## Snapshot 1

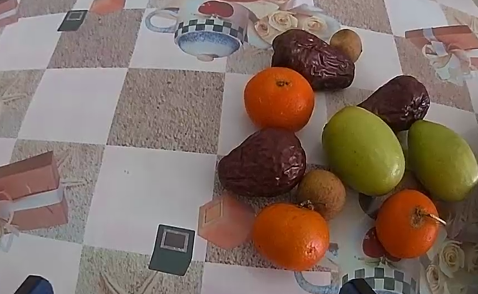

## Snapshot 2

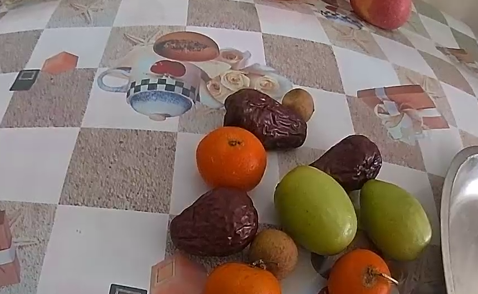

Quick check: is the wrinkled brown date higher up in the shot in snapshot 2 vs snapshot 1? No
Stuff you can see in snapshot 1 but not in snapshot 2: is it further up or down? Down
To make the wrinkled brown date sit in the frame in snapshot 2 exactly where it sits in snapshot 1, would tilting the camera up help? No
